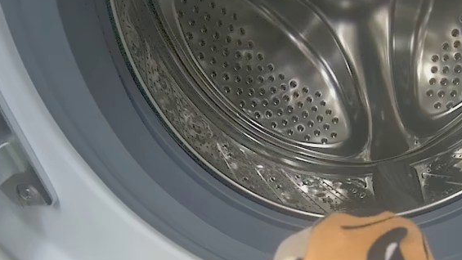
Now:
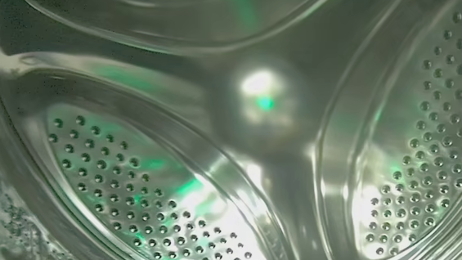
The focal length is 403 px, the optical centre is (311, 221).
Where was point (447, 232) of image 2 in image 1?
out of view
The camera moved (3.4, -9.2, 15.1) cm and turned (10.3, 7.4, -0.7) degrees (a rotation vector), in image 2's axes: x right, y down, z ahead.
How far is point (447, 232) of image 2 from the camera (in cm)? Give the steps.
Match in image 1: out of view, so can't triangulate
Depth: about 39.9 cm
